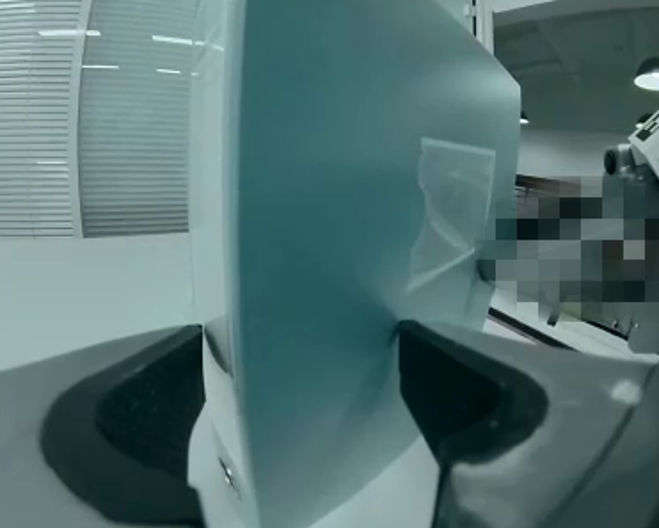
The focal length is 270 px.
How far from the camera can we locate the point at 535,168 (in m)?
4.34

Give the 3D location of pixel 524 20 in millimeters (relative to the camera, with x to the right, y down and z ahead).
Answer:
(1421, -1526, 1146)

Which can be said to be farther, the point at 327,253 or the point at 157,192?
the point at 157,192

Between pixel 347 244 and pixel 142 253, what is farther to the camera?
pixel 142 253

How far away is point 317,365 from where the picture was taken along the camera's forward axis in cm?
7.8

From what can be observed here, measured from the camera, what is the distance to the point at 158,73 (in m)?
0.56

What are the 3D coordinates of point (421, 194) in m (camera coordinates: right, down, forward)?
(0.032, -0.022, 0.087)

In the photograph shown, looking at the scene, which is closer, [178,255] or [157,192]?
[178,255]

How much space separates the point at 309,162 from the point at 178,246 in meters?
0.62

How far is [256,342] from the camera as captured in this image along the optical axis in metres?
0.06

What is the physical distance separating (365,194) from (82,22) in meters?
0.98

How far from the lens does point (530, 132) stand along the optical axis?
4147 millimetres

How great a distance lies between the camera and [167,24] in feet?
1.64

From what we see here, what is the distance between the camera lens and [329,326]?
75 mm

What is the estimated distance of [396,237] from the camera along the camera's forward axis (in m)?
0.08

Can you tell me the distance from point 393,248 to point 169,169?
2.827 feet

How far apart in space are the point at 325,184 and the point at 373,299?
4.1cm

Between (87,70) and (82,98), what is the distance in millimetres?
87

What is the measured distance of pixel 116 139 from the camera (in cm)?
58.5

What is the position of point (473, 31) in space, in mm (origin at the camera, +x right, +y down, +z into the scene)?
(979, -1393, 1199)

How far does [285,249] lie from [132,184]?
2.886 feet
